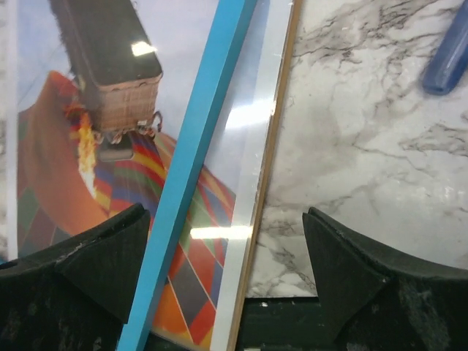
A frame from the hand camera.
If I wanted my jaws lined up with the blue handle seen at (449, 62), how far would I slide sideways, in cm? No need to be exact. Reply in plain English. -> I'd say 14 centimetres to the right.
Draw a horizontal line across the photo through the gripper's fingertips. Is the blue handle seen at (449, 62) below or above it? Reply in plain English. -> In the photo, the blue handle seen at (449, 62) is above the gripper's fingertips.
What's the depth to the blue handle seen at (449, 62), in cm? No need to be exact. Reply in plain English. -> The blue handle seen at (449, 62) sits about 18 centimetres away.
